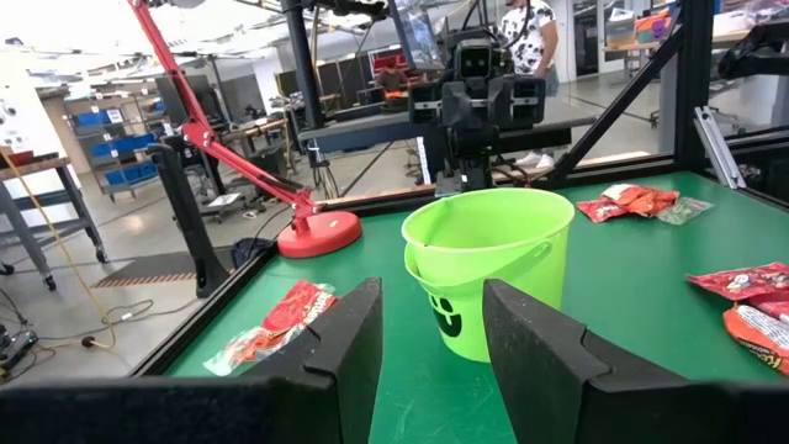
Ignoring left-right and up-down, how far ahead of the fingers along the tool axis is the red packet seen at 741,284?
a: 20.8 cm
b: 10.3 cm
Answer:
a
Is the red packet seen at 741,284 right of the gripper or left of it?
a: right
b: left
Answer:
a
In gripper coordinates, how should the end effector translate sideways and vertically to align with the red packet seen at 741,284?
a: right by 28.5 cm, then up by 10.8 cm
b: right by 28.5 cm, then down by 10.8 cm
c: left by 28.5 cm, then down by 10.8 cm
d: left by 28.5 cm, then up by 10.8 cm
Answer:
b
